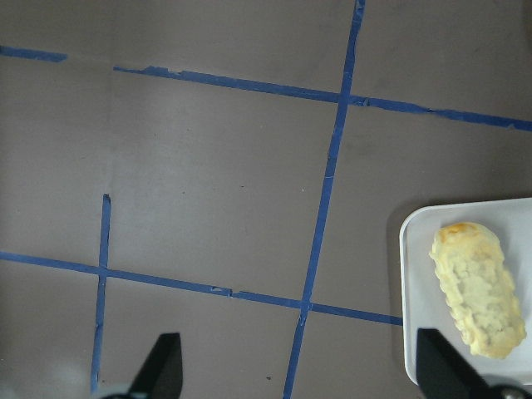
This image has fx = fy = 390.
Prompt: Quick sanity check: is the bread located at (477, 284) closer than 60 cm to the end effector tips? Return JSON.
Response: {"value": true}

Prompt: Sideways move to line up with the plate located at (509, 216), please. Use cm. Return JSON. Count left as positive.
Response: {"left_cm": -24.4}

Prompt: How far must the end effector move forward until its tips are level with the plate located at (509, 216)? Use cm. Return JSON.
Response: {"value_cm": 25.4}

Prompt: Vertically, in the gripper's view, how far is the plate located at (509, 216) from the jaws' center line? Use cm. Return JSON. Use signs: + is up.
Response: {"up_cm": 1.2}

